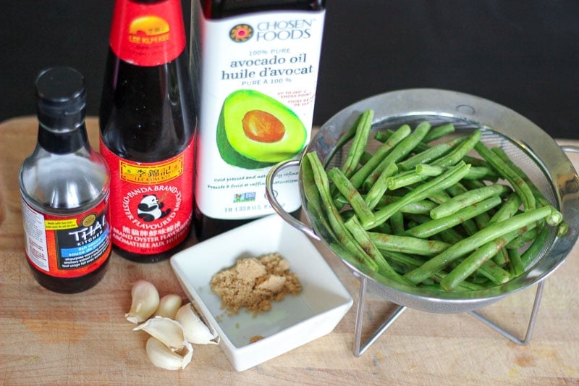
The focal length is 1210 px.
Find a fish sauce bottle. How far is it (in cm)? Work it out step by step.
Location: (64, 189)
Endpoints: (58, 67), (69, 291)
Span in pixels = sqrt((69 - 58)^2 + (291 - 67)^2) = 224 px
Physical span: about 14.3 cm
Distance = focal length * physical span / span in pixels = 1210 * 14.3 / 224 = 77.2 cm
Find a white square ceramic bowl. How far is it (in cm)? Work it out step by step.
Location: (284, 313)
Endpoints: (171, 258), (340, 319)
Span in pixels = sqrt((340 - 171)^2 + (319 - 258)^2) = 180 px
Physical span: about 12.4 cm
Distance = focal length * physical span / span in pixels = 1210 * 12.4 / 180 = 83.4 cm
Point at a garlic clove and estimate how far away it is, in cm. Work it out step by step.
Location: (165, 332)
Endpoints: (142, 323), (186, 342)
Span in pixels = sqrt((186 - 142)^2 + (342 - 323)^2) = 48 px
Physical span: about 3.1 cm
Distance = focal length * physical span / span in pixels = 1210 * 3.1 / 48 = 78.1 cm
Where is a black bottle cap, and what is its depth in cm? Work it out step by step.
Location: (61, 98)
Endpoints: (58, 66), (63, 130)
Span in pixels = sqrt((63 - 58)^2 + (130 - 66)^2) = 64 px
Physical span: about 3.8 cm
Distance = focal length * physical span / span in pixels = 1210 * 3.8 / 64 = 71.8 cm
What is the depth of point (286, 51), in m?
0.774
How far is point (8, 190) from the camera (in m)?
0.892
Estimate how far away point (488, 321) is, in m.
0.837
